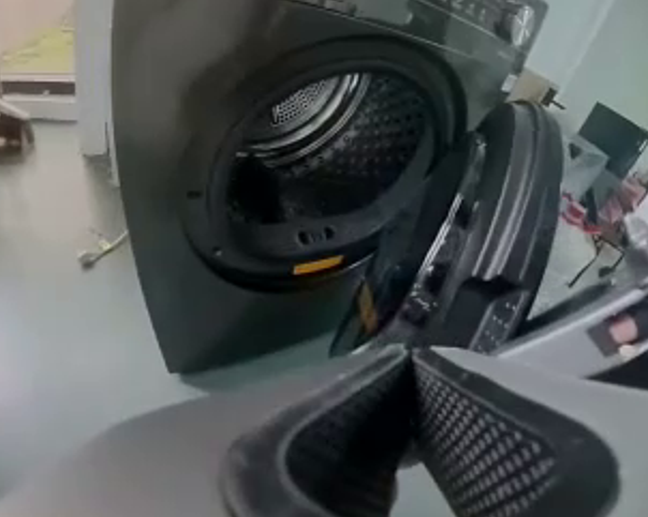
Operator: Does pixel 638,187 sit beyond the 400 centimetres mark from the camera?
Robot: no
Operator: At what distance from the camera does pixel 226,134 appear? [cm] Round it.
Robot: The depth is 35 centimetres.
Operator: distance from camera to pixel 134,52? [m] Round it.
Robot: The depth is 0.25 metres.
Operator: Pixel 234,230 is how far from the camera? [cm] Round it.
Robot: Roughly 52 centimetres from the viewpoint.
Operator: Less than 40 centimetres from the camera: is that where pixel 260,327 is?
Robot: no
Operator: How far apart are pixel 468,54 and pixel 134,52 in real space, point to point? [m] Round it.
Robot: Approximately 0.41 metres.
